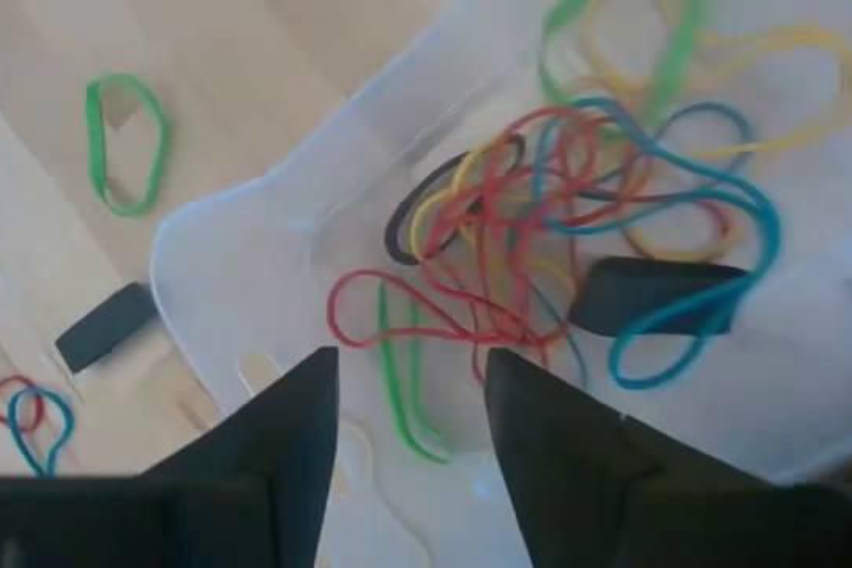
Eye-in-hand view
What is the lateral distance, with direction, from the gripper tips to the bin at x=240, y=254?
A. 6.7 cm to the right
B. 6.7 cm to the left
B.
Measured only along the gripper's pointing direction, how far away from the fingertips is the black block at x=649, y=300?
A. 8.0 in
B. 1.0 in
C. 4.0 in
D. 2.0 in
D.
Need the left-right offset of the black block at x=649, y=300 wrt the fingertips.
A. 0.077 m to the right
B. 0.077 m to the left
A.
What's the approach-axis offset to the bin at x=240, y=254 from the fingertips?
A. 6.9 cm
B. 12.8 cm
B.
